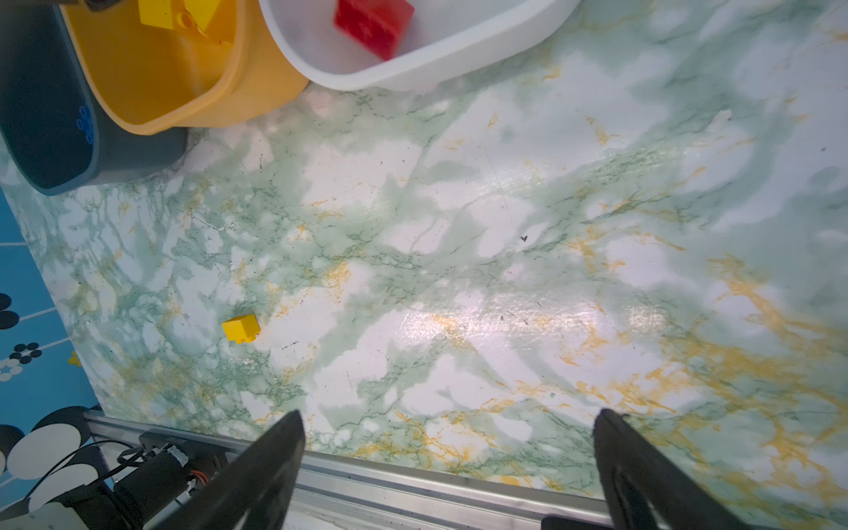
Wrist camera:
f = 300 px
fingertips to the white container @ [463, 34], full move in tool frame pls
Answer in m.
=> 0.008 m to the right, 0.108 m up and 0.076 m forward.
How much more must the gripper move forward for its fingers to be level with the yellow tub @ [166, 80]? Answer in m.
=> 0.211 m.
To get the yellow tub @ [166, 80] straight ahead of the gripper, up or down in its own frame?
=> Up.
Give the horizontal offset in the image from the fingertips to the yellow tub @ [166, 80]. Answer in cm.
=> 22.1 cm to the left.
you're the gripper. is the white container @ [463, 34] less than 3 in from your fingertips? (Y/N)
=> N.
